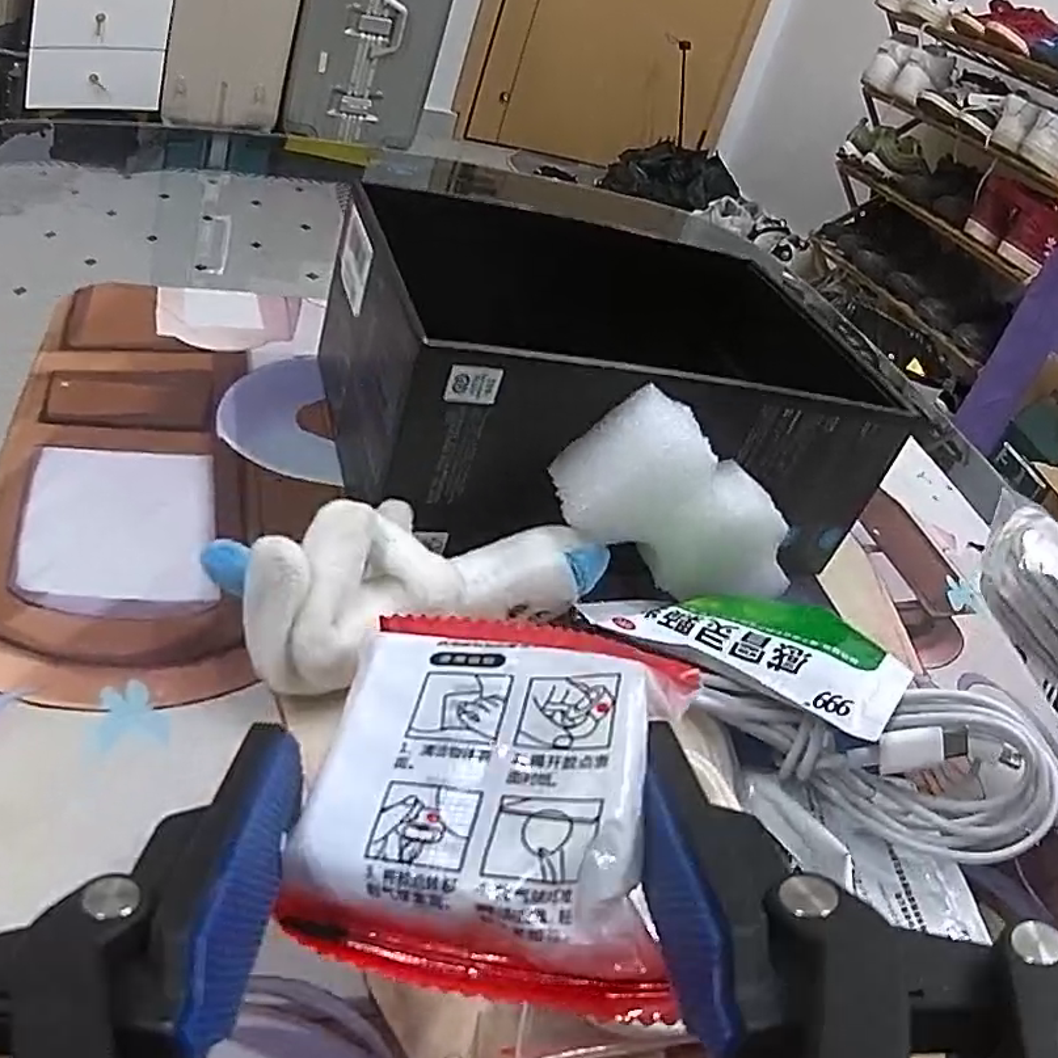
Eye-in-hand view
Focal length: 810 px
Does the white plush toy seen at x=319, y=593 come before or after the image centre in a right-to-left scan?
=> After
If you push the white plush toy toward the centre of the photo, on which side of it are you, right or left?
=> Left
